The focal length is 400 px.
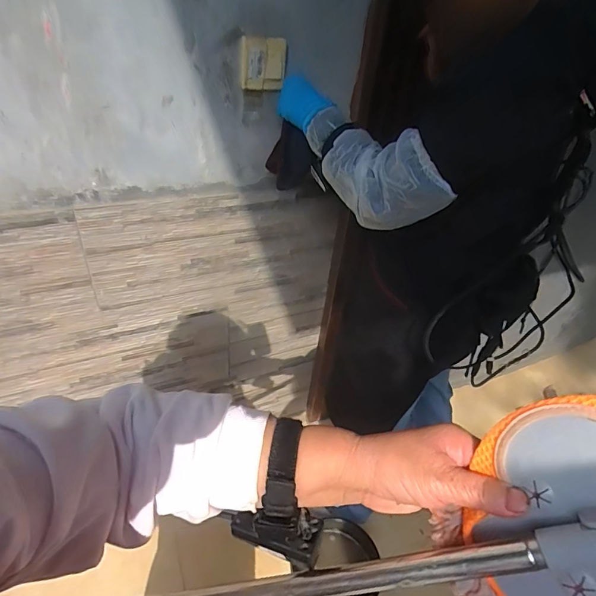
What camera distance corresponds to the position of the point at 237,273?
0.952 meters

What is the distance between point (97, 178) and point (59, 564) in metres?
0.642

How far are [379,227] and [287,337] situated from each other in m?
0.585

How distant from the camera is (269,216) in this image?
0.898 meters

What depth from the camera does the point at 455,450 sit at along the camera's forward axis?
27.2cm

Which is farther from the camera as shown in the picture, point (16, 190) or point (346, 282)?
point (346, 282)

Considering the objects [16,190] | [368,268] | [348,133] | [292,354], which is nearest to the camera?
[348,133]

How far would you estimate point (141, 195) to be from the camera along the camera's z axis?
0.765 meters

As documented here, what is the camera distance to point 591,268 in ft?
4.462

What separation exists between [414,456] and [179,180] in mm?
692

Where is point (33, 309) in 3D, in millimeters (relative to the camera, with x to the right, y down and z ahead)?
(-531, 23, 809)

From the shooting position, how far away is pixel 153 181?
0.761 m

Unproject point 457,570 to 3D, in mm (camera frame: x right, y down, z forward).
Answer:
(99, 169, 250)

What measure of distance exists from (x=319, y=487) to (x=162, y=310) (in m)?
0.731

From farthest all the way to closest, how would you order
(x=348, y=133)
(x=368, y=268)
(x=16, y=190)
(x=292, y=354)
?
(x=292, y=354), (x=368, y=268), (x=16, y=190), (x=348, y=133)

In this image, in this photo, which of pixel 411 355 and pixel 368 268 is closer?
pixel 411 355

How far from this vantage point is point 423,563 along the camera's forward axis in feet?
0.852

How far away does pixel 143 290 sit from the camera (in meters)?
0.880

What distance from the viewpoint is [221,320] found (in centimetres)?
101.2

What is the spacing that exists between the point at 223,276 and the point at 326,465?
709 millimetres

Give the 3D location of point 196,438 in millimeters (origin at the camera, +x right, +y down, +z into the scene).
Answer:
(-71, 99, 282)

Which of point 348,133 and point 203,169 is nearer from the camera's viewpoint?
point 348,133

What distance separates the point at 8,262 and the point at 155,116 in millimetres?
385
